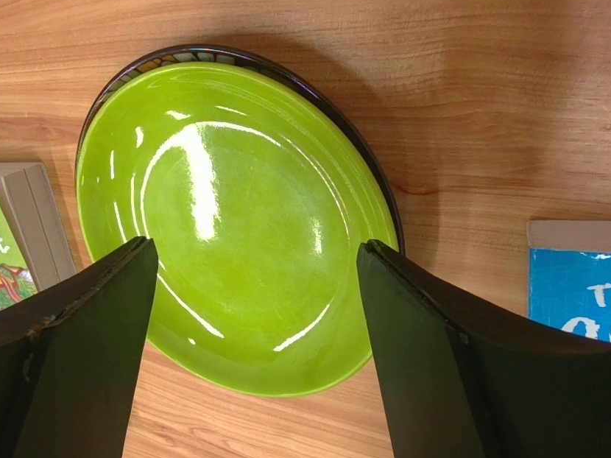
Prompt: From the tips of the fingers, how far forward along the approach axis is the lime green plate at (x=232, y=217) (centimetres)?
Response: Approximately 4.1cm.

